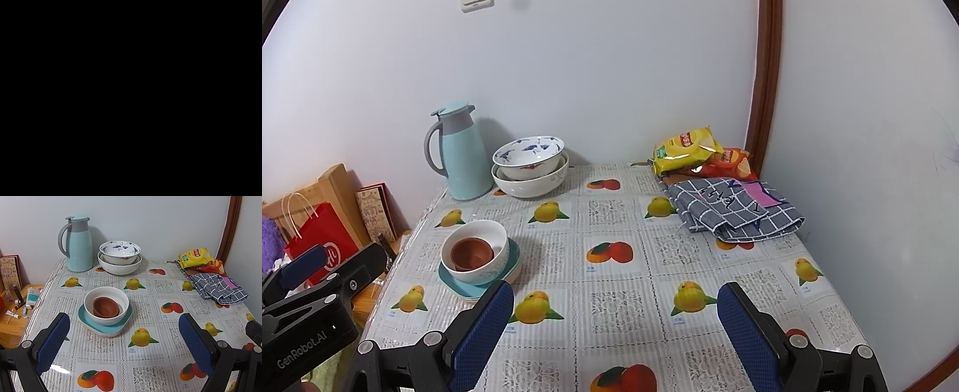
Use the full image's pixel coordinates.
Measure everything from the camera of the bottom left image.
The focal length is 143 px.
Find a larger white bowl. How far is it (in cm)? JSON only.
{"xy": [119, 267], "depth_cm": 55.4}
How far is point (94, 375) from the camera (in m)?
0.261
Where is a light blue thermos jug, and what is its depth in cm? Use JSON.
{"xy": [78, 245], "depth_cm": 54.8}
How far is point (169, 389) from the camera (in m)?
0.240
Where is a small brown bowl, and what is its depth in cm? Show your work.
Location: (105, 306)
Edges: (92, 307), (118, 307)
Apparent span = 118 − 92 = 26 px
Real span ≈ 7.0 cm
Depth = focal length × real span / apparent span = 143 × 7.0 / 26 = 38.5 cm
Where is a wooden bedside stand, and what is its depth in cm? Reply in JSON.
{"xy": [10, 322], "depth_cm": 49.7}
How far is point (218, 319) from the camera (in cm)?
42.7
